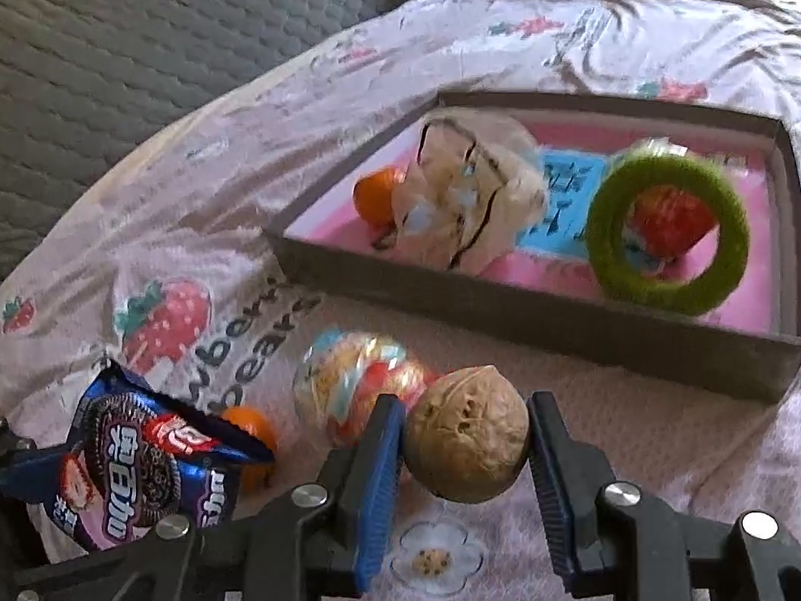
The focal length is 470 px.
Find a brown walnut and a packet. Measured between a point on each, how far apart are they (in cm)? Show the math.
Brown walnut: at (469, 434), depth ~ 10.1 cm
Packet: at (143, 472), depth ~ 9.4 cm
Offset in the image plane ~ 8.8 cm
Depth offset = 10.1 - 9.4 = 0.7 cm
Straight-line distance = sqrt(offset in the image plane**2 + depth offset**2) = sqrt(8.8**2 + 0.7**2) = 8.8 cm
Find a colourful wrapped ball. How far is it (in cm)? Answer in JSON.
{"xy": [359, 390], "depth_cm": 14.8}
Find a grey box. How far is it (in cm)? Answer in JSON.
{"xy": [548, 321], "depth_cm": 19.4}
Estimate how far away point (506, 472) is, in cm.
10.0
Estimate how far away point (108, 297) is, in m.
0.296
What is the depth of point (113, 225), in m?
0.399
